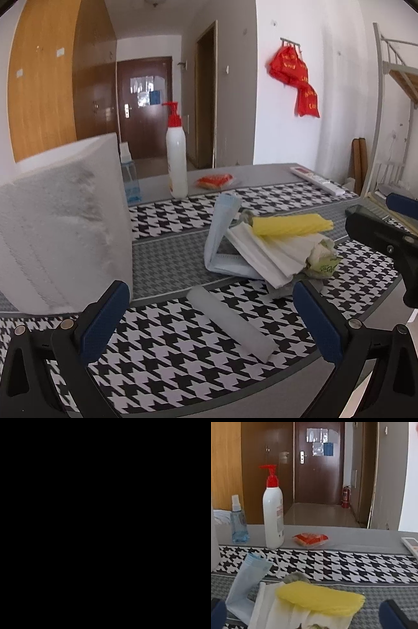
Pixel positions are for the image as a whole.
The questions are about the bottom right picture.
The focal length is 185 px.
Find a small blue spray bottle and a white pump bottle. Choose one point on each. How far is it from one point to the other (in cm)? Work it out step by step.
Small blue spray bottle: at (239, 525), depth ≈ 46.6 cm
White pump bottle: at (273, 514), depth ≈ 41.1 cm
Difference in the image plane ≈ 10.1 cm
Depth difference = 46.6 − 41.1 = 5.5 cm
Distance = √(difference in the image plane² + depth difference²) = √(10.1² + 5.5²) = 11.5 cm
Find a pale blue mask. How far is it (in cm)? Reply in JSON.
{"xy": [248, 586], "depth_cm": 26.4}
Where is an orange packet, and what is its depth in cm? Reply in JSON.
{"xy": [310, 539], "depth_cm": 45.0}
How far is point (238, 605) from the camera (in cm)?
25.8
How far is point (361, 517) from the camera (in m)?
2.833
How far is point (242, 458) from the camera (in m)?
1.334
